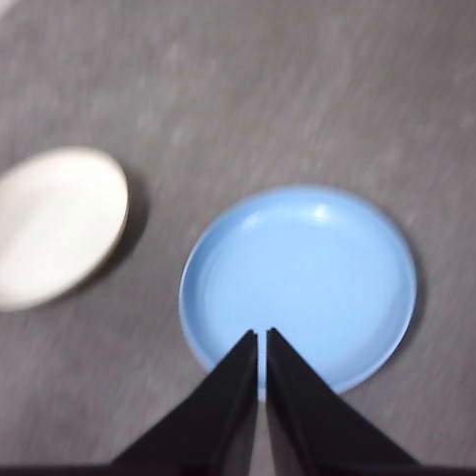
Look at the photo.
60 cm forward along the gripper axis — would that still leave it short of the blue plate at pixel (305, 262)?
Answer: no
Left/right offset of the blue plate at pixel (305, 262) with respect to the end effector? Round it.
Answer: right: 4 cm
